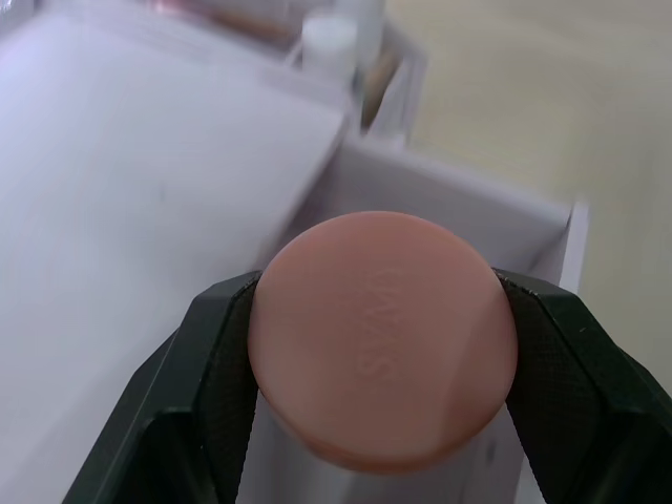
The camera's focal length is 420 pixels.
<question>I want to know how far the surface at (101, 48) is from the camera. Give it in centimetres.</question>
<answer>15.4 cm</answer>
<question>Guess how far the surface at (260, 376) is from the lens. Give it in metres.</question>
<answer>0.075 m</answer>
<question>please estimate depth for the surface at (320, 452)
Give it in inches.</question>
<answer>2.7 in</answer>
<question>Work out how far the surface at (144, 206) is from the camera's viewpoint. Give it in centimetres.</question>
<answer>12.0 cm</answer>
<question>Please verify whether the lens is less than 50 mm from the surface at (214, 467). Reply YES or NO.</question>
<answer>NO</answer>
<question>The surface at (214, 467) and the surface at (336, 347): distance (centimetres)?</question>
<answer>2.7 cm</answer>
